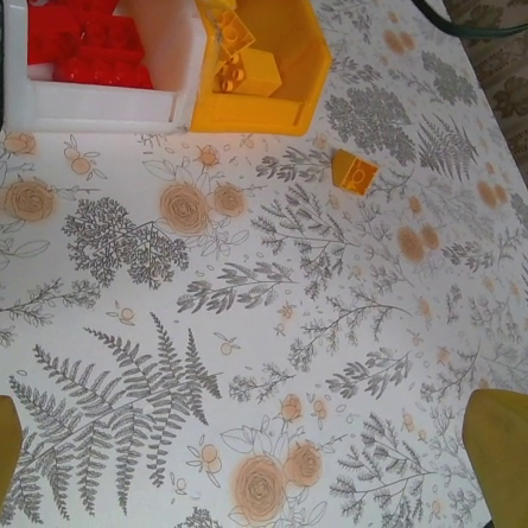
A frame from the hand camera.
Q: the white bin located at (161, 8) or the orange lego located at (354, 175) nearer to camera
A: the white bin
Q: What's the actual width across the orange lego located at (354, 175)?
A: ~4.0 centimeters
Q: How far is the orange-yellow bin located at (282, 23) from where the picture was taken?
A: ~39.5 centimeters
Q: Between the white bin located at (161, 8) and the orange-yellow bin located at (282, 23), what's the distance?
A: ~12.6 centimeters
